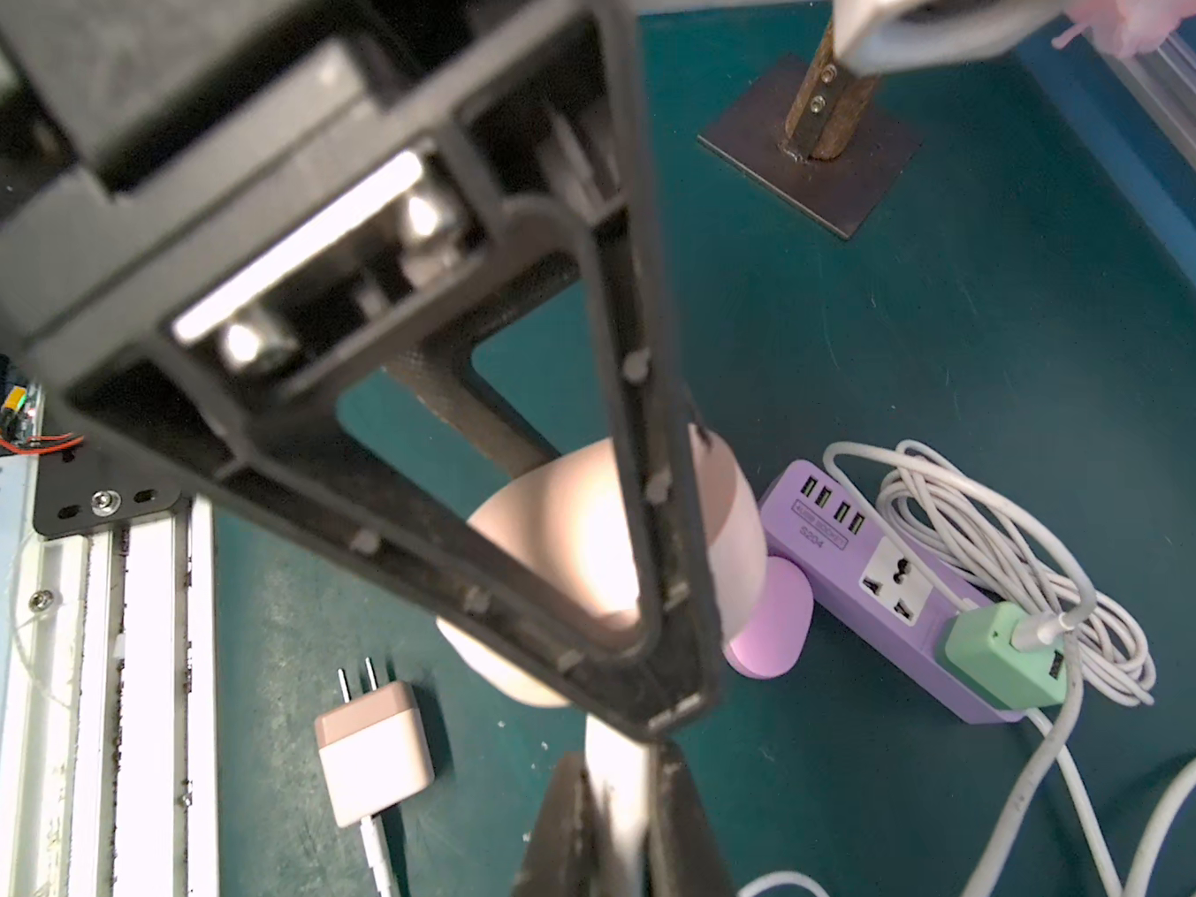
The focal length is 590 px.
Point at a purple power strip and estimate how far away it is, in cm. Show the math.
Location: (874, 590)
Opposite edges: (865, 639), (934, 555)
Size in the image = √((934 - 865)² + (639 - 555)²) = 109 px
Actual size ≈ 5.7 cm
Depth = focal length · actual size / size in the image = 590 · 5.7 / 109 = 30.9 cm
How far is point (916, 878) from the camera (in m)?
0.293
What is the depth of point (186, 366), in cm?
5.5
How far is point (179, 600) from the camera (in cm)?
31.1
